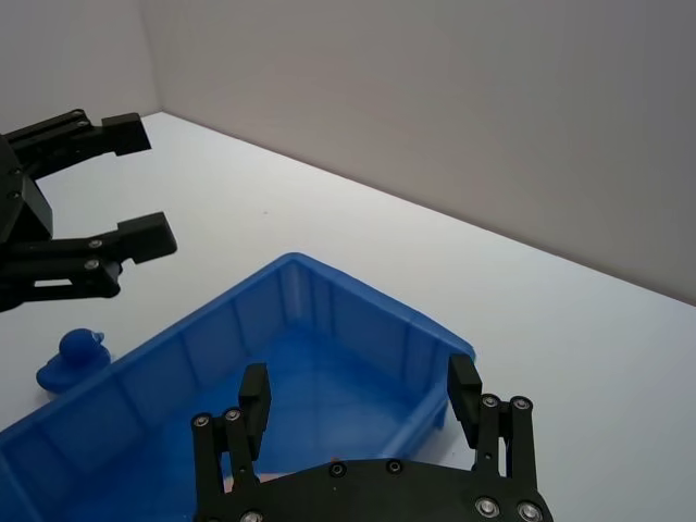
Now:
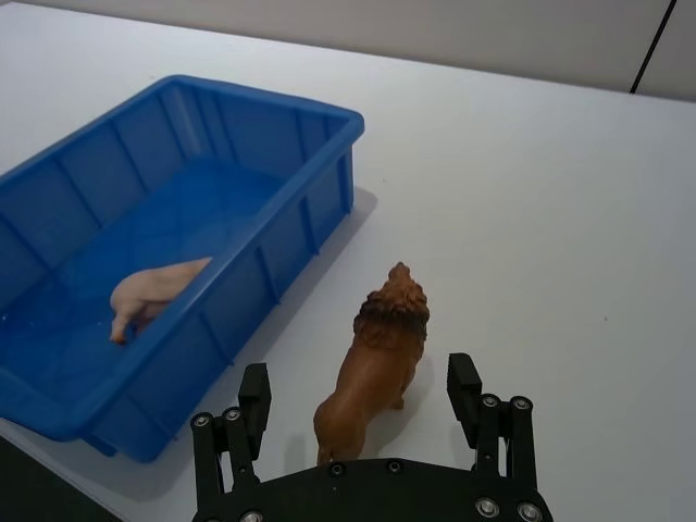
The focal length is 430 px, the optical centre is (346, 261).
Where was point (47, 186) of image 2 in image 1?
[166, 358]
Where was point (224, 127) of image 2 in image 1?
[331, 308]
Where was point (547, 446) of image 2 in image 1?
out of view
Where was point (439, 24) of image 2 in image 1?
[549, 216]
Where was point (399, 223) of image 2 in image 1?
hidden
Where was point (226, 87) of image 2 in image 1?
[343, 280]
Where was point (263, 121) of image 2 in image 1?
[372, 319]
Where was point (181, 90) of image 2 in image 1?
[298, 268]
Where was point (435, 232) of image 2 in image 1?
hidden
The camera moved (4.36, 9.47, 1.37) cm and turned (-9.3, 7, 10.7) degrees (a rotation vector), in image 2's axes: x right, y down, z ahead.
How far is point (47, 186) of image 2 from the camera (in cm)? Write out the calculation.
Match in image 1: (166, 358)
Lens distortion: small
With the camera's turn undone = (166, 358) rotated by (9.3, -7, -10.7) degrees = (123, 328)
Parallax in y = 328 - 186 = 142 px
Pixels from centre = 328 - 261 = 67 px
Depth = (focal length · move down - pixels from centre · move ahead) / parallax = (430 · 9.47 - 67 · 1.37) / 142 = (4072.1 - 91.79) / 142 = 3980.31 / 142 = 28.0 cm
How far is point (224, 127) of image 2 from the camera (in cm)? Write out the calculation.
Match in image 1: (331, 308)
Lens distortion: small
With the camera's turn undone = (331, 308) rotated by (9.3, -7, -10.7) degrees = (281, 245)
Parallax in y = 245 - 127 = 118 px
Pixels from centre = 245 - 261 = -16 px
Depth = (focal length · move down - pixels from centre · move ahead) / parallax = (430 · 9.47 - (-16) · 1.37) / 118 = (4072.1 - (-21.92)) / 118 = 4094.02 / 118 = 34.7 cm
